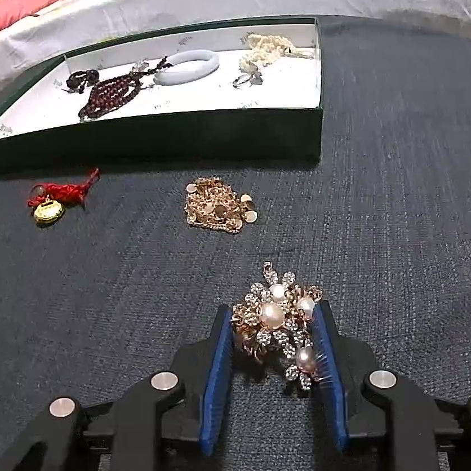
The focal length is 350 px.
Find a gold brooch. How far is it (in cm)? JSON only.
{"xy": [214, 206], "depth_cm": 17.7}
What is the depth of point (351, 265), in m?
0.155
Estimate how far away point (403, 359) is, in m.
0.122
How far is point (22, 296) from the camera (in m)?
0.153
